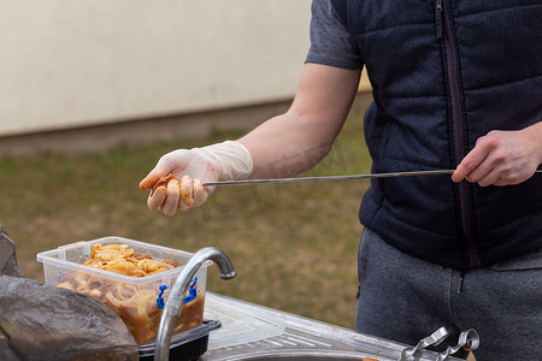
Operator: how long the plastic container at x=128, y=288 is, in meters?
Robot: 0.27m
Operator: Compute the depth of the metal skewer at x=327, y=177 in camera coordinates. (in meters)
Robot: 1.57m
Operator: Range to the blue clip at x=186, y=299, in meters?
Robot: 1.61m
Operator: In this image, is the white latex glove at x=193, y=173 narrower than 0.057m? (Y/N)
Robot: N
